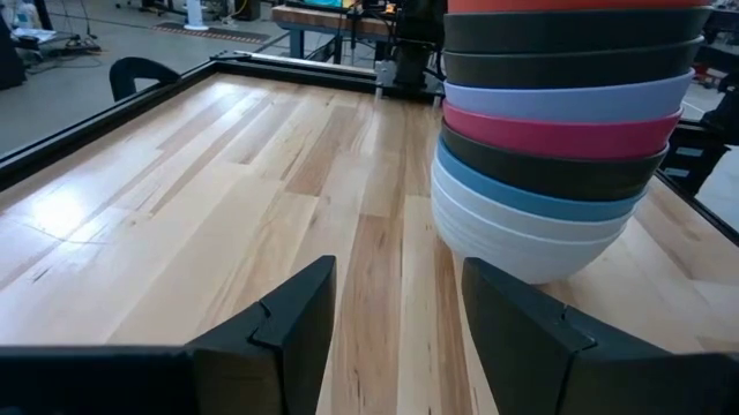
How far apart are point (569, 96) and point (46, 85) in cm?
374.2

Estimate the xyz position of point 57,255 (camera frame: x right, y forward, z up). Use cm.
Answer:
(-23.5, 27.6, -3.3)

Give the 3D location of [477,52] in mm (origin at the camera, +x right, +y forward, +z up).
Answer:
(61, 216, 92)

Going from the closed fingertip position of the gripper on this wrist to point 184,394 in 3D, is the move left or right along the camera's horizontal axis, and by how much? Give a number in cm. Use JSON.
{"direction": "left", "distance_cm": 2.8}

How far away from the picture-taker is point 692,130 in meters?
0.688

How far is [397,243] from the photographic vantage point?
336 millimetres

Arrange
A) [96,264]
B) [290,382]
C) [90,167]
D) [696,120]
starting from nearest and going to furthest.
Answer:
[290,382]
[96,264]
[90,167]
[696,120]

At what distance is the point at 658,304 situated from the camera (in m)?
0.308

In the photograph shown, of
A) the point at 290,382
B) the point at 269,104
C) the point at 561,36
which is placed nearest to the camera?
the point at 290,382

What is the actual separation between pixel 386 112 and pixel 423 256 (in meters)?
0.361

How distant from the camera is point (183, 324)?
0.789 ft

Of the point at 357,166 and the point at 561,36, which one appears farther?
the point at 357,166

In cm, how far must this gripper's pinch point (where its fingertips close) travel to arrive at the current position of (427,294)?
18.7

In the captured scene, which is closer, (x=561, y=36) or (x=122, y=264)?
(x=561, y=36)

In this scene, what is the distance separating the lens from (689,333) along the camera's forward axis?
0.938ft

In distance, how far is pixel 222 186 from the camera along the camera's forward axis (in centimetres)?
38.0

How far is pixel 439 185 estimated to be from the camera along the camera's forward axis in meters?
0.271

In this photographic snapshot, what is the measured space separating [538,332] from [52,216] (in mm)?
385

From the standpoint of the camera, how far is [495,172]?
22.9 centimetres

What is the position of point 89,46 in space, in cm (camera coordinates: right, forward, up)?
(-270.3, 353.9, 157.3)

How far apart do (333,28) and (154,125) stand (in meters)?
1.295

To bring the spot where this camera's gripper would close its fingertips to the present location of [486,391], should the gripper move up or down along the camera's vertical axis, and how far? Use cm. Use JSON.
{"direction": "down", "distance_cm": 9.1}

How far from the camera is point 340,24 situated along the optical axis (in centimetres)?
157.2

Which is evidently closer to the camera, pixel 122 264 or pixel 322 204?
pixel 122 264

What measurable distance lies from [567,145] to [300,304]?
0.186m

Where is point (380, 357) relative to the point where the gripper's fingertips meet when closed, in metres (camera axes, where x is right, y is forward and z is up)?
(-0.005, 0.127, -0.075)

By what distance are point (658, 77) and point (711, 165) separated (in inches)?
28.74
